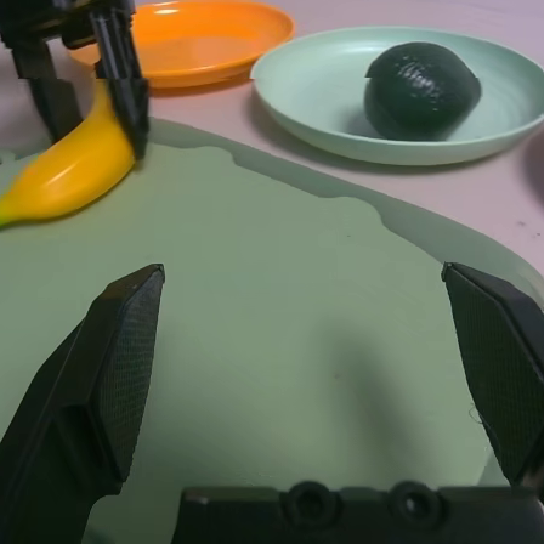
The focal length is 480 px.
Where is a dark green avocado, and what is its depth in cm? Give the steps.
Position in the image: (423, 89)
Endpoints: (366, 91), (481, 91)
Span in pixels = 481 - 366 = 115 px
Physical span ~ 6.6 cm
Depth = focal length * physical span / span in pixels = 480 * 6.6 / 115 = 27.5 cm
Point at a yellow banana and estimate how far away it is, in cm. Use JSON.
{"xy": [89, 162], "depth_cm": 25.3}
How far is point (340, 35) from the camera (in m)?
0.375
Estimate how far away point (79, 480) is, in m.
0.081
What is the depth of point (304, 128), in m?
0.273
